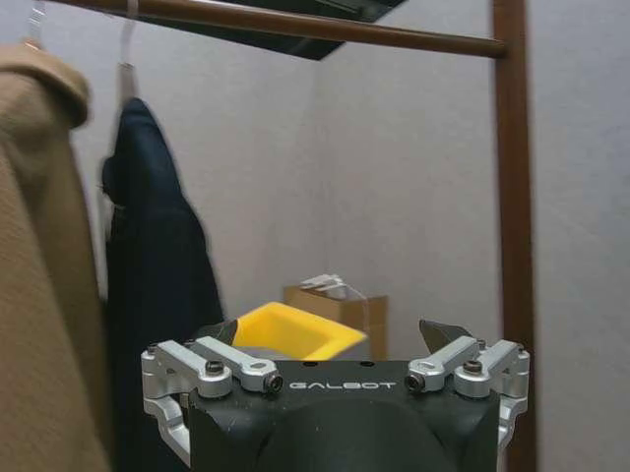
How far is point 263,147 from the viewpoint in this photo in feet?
3.689

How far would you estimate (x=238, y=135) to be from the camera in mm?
1086

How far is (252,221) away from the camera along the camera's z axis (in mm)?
1126

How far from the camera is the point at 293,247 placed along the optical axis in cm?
120.5

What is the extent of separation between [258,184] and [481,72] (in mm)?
700

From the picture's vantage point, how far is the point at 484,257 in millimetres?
778

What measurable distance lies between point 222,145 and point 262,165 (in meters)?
0.141

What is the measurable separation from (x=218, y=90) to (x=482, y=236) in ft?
2.836

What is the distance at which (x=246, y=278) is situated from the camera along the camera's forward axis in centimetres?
113.2

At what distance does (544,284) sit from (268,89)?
957 mm

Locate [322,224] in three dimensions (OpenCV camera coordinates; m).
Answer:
(0.030, -0.042, 1.257)

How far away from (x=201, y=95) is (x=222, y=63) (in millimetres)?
127

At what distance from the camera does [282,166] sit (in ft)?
3.811

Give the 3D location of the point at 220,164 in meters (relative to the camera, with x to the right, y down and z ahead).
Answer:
(-0.295, -0.224, 1.063)

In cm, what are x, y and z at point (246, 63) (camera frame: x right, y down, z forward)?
(-21.7, -55.4, 108.2)

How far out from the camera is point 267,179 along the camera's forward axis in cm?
114.0

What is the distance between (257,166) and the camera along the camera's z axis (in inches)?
44.11

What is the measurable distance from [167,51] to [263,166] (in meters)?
0.427
